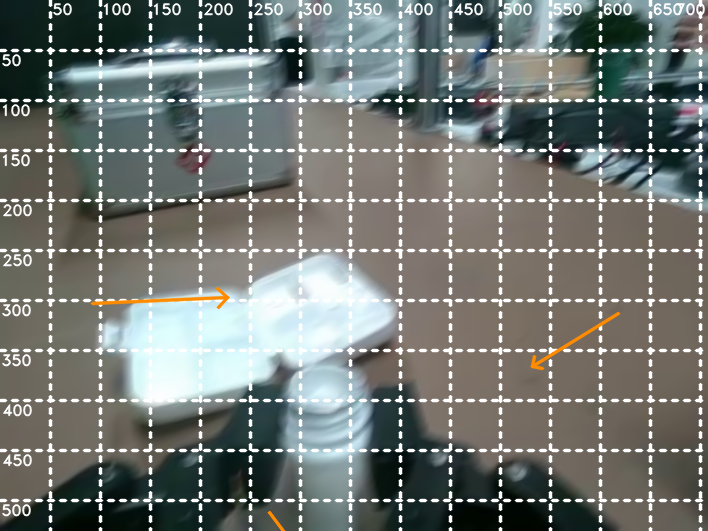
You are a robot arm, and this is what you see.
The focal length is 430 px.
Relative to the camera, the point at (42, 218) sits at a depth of 51.7cm.
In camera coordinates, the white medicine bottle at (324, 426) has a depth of 11.9cm.
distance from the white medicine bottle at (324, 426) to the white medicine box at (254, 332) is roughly 16.3cm
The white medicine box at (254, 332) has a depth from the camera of 27.3cm.
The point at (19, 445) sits 22.0cm from the camera.
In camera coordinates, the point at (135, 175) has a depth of 49.3cm.
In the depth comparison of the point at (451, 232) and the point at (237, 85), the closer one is the point at (451, 232).
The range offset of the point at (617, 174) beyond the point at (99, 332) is 25.0cm.
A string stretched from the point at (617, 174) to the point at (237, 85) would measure 49.3cm.
